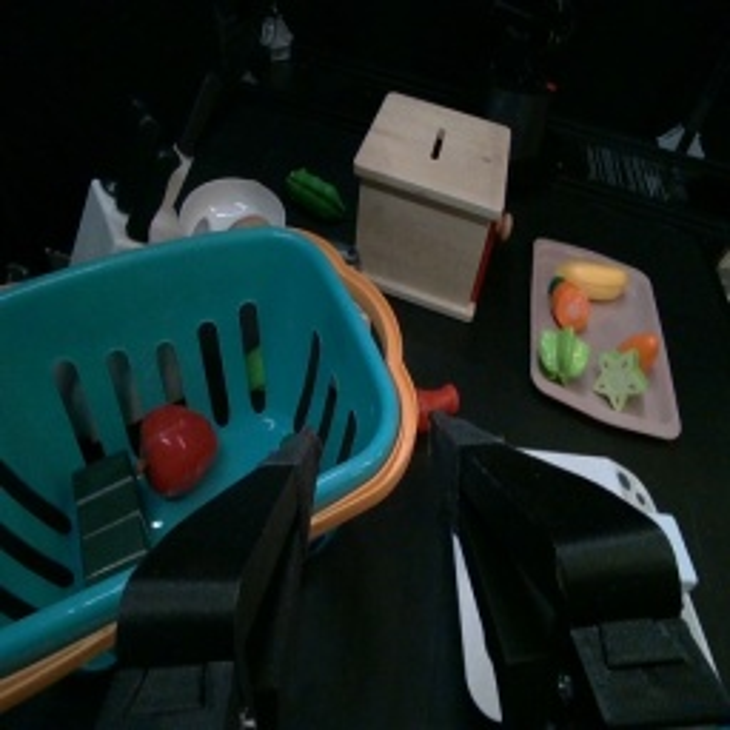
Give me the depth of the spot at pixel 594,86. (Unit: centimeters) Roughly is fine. 70 cm.
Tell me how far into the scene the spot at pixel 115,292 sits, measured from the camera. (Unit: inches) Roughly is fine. 11 in.
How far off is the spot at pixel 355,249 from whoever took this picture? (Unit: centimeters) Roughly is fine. 46 cm.
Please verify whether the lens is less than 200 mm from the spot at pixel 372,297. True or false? False.
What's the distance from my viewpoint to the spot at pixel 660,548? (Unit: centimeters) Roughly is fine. 7 cm.
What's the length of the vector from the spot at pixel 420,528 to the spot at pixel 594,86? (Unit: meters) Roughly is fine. 0.64 m.
